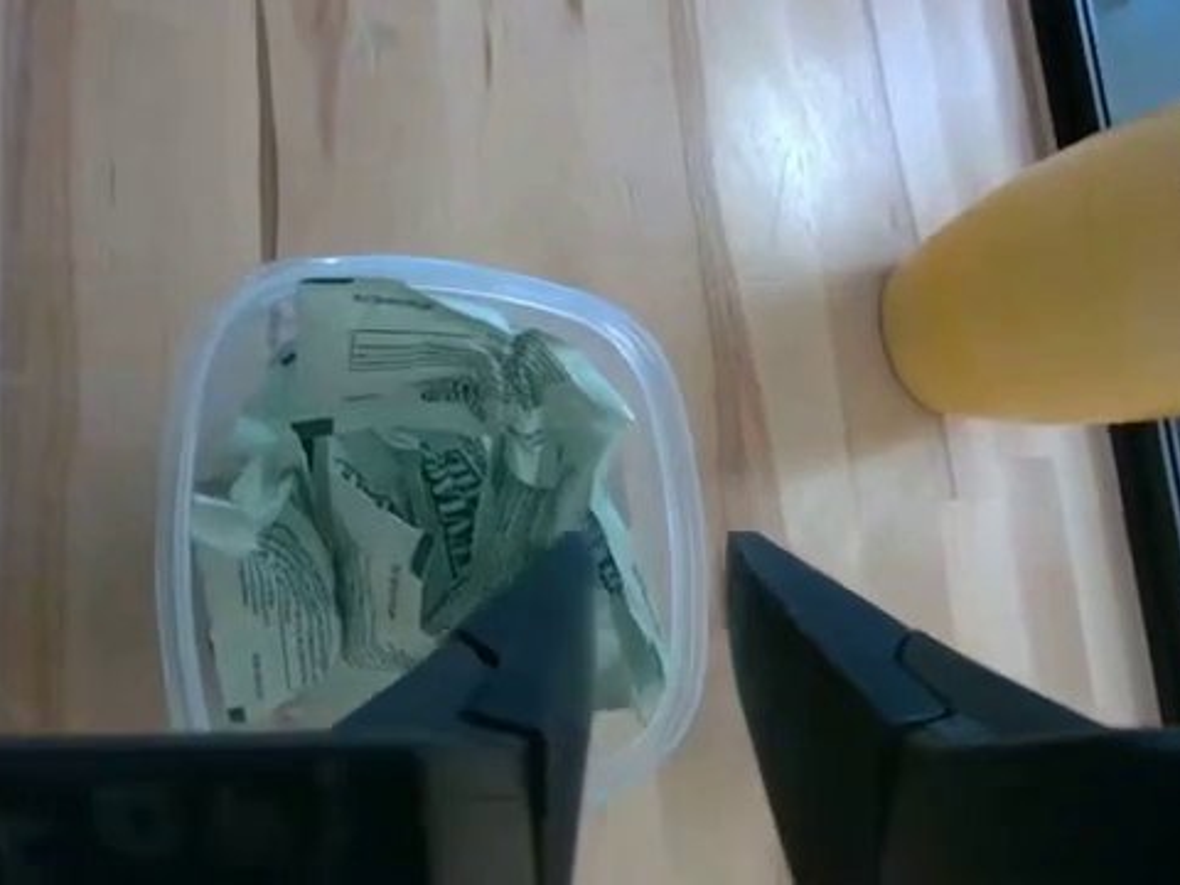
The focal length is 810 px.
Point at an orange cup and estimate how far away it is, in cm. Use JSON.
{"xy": [1112, 298], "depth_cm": 20.7}
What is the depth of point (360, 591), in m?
0.13
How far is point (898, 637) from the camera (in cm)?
7.6
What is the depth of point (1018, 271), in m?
0.23
